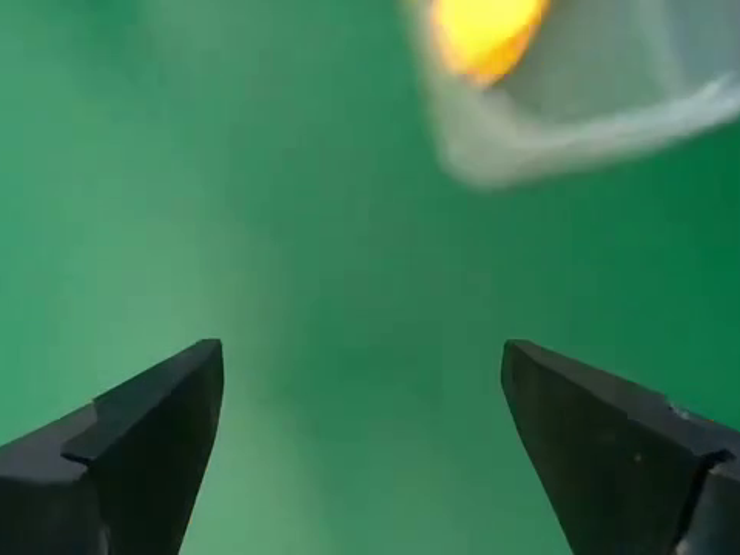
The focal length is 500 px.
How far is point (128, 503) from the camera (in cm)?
6.6
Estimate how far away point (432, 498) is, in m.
0.224
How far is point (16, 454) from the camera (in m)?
0.061
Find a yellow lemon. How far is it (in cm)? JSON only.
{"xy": [484, 28], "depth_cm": 19.2}
